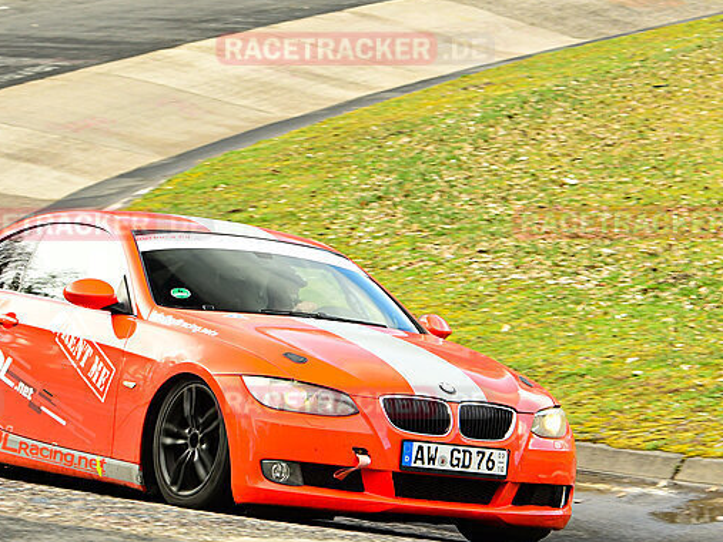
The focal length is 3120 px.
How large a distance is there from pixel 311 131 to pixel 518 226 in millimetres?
9306

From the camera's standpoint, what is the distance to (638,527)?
1621cm

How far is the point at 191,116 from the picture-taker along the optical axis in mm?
41677

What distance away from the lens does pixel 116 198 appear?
111 ft

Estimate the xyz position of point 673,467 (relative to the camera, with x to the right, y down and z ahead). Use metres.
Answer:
(1.84, 1.16, 18.44)

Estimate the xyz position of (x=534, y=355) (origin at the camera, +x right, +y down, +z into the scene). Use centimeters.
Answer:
(129, 63, 2327)

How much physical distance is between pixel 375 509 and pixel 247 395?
2.54 ft

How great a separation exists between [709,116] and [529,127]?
2088mm

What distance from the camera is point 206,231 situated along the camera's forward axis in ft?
55.9

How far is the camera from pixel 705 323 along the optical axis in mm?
24224

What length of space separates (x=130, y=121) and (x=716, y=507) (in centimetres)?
2458

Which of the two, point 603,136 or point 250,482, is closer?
point 250,482

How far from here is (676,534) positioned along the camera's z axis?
15827 mm

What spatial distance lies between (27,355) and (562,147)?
753 inches

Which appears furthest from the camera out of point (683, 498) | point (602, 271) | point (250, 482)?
point (602, 271)

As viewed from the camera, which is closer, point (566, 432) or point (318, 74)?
point (566, 432)

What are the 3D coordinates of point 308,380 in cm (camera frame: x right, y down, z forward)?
(-24, 49, 1399)

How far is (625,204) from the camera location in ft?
100

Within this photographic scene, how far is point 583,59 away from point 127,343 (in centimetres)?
2910

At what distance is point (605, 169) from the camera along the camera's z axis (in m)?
33.0

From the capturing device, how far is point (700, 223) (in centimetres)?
2902

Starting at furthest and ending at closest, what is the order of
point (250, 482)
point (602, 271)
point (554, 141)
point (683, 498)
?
1. point (554, 141)
2. point (602, 271)
3. point (683, 498)
4. point (250, 482)

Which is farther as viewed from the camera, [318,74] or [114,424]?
[318,74]
